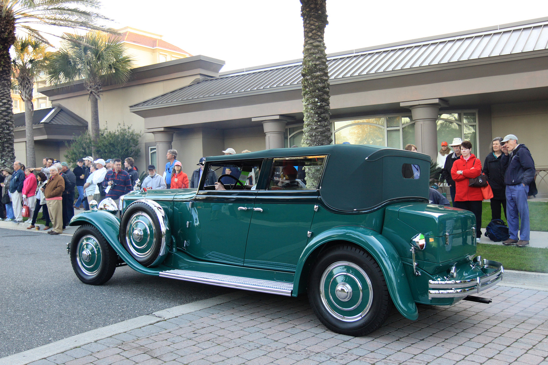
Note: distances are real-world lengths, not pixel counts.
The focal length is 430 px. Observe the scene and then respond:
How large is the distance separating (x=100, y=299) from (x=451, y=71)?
11.0 metres

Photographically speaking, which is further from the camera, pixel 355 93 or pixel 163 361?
pixel 355 93

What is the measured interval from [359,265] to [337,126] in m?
13.3

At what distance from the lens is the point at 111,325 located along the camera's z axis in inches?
161

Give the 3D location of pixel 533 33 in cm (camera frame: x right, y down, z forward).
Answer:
(788, -454, 1297)

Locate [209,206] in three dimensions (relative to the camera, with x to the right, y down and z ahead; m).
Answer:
(-0.73, 0.28, 4.89)

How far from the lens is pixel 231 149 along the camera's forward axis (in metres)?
7.95

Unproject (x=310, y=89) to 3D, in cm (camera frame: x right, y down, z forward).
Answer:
(71, -179, 820)

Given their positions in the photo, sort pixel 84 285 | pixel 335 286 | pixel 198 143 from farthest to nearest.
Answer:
pixel 198 143
pixel 84 285
pixel 335 286

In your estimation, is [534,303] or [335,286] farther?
[534,303]

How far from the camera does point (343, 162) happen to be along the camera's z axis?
13.6 ft

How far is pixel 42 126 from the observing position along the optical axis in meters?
22.0

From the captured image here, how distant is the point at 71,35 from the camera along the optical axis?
1856 centimetres

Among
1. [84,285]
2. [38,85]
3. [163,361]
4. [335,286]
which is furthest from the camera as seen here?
[38,85]

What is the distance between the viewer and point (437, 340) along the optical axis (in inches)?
145

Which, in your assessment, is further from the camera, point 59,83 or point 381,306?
point 59,83

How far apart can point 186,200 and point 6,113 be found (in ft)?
43.4

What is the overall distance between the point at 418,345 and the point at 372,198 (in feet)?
4.33

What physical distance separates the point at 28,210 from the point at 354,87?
10.4 meters

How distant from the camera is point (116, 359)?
10.9ft

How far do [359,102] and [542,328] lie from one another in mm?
10598

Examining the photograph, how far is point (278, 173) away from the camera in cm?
452

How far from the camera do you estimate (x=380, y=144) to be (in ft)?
51.6
